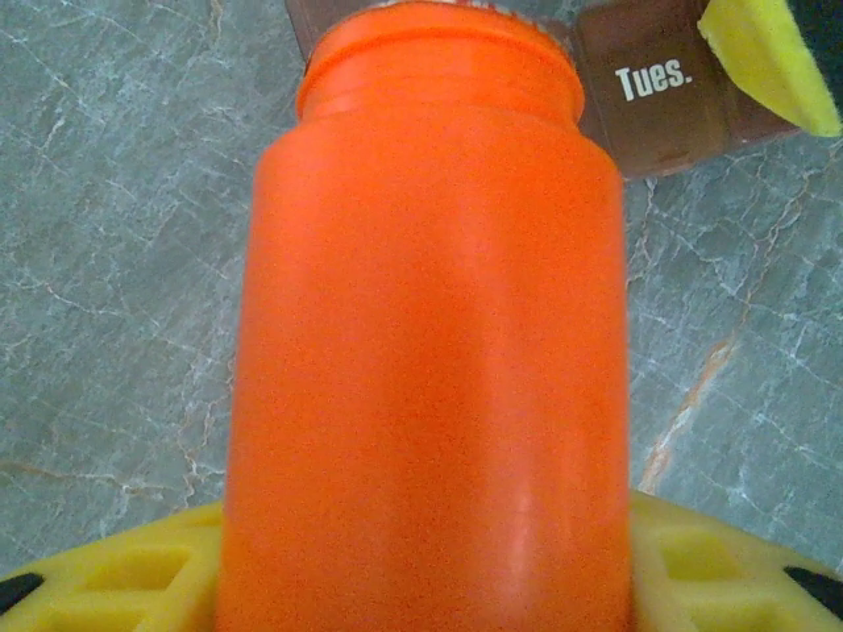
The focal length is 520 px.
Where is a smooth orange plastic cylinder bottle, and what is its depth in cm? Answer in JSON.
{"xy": [428, 457], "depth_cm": 5.4}
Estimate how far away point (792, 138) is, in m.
0.139
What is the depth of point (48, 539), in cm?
12.9
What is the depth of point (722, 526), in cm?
6.9
